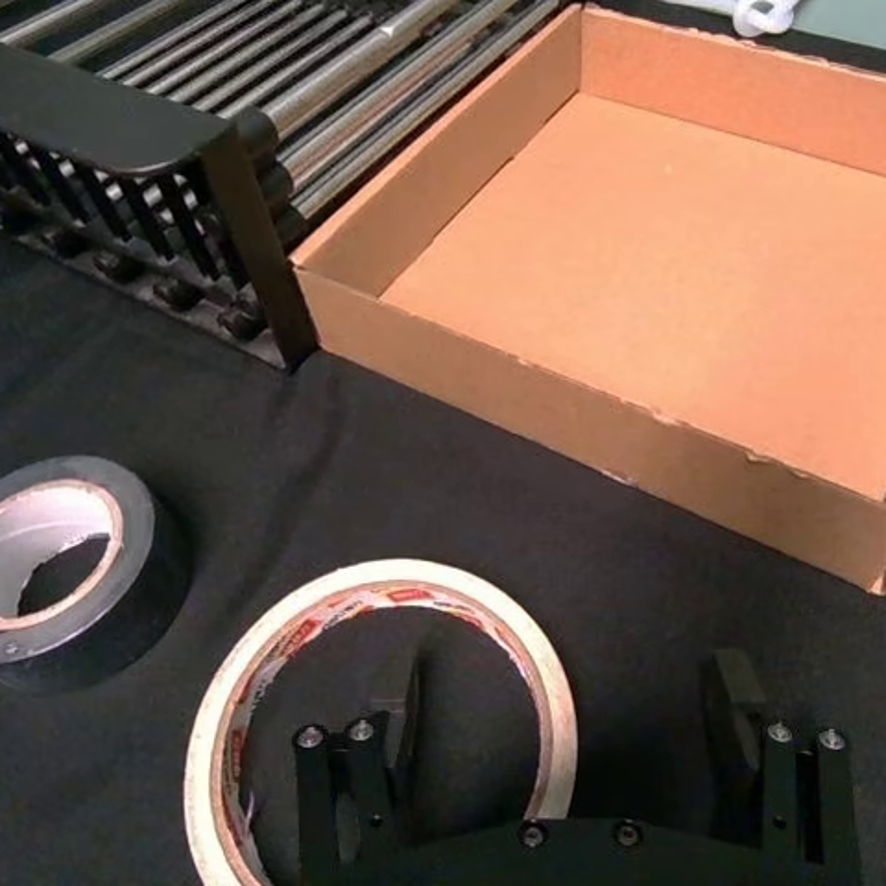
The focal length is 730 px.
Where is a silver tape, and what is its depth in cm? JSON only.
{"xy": [139, 547], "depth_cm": 18.5}
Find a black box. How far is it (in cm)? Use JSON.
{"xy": [117, 124], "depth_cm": 18.6}
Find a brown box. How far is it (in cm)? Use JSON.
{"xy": [610, 442], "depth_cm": 20.7}
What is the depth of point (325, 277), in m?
0.24
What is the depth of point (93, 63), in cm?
35.2
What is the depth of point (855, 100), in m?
0.29
